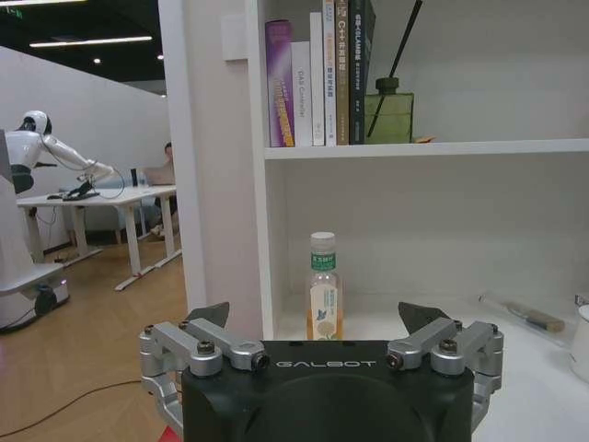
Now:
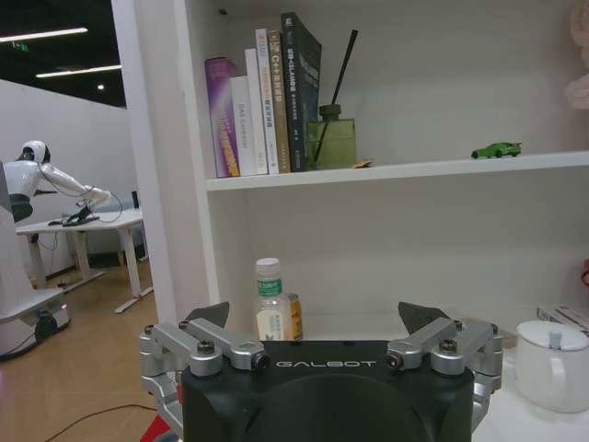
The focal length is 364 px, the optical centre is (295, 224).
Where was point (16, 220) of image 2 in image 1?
[17, 192]
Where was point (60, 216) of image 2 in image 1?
[58, 191]
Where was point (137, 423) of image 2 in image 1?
[144, 401]
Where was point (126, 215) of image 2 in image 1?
[127, 192]
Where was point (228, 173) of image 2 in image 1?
[282, 143]
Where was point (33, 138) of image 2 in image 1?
[34, 108]
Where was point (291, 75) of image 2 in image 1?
[357, 43]
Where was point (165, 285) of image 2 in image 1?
[196, 260]
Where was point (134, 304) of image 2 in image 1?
[135, 282]
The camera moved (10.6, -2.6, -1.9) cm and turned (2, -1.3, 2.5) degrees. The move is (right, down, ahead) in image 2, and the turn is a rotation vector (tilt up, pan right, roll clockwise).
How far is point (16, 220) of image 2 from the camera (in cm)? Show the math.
In image 1: (17, 192)
Lens distortion: small
With the camera's turn undone = (17, 192) rotated by (-2, 1.3, -2.5) degrees = (30, 217)
Disparity in x = 30 - 16 = 14 px
Pixels from centre = 30 - 295 = -265 px
Depth = (focal length * move right - pixels from centre * move ahead) / disparity = (364 * 10.6 - (-265) * (-1.9)) / 14 = (3858.4 - 503.5) / 14 = 3354.9 / 14 = 239.6 cm
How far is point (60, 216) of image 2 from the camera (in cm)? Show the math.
In image 1: (58, 191)
Lens distortion: small
With the camera's turn undone = (58, 191) rotated by (-2, 1.3, -2.5) degrees = (69, 214)
Disparity in x = 69 - 60 = 9 px, too small to triangulate
Estimated depth ≈ 402.3 cm
